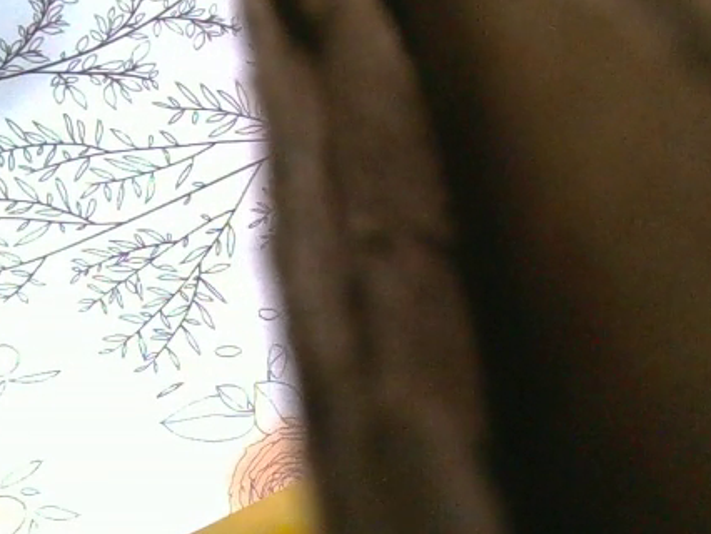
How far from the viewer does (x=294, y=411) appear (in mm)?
201

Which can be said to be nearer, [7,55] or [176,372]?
[7,55]

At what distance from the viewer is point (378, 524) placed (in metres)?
0.072

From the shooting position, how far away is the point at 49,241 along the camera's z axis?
0.578 feet

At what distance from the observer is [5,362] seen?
0.176 m

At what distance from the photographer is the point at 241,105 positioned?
7.34 inches

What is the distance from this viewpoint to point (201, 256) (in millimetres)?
188

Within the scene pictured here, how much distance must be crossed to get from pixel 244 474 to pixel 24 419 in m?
0.062

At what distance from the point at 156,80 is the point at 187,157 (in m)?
0.022

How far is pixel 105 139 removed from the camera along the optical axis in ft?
0.582

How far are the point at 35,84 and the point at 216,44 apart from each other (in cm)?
4.7

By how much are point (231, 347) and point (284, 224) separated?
39mm

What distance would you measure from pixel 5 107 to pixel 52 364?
6.8cm

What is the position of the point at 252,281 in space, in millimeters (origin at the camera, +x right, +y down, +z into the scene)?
(-30, 4, 193)

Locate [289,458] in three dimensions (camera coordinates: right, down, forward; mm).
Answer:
(-20, 58, 202)

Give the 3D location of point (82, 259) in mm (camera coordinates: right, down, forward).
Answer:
(-72, -2, 179)

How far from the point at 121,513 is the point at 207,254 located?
0.076 m

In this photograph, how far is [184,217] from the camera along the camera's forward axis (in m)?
0.185

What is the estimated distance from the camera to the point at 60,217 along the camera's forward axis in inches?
6.94
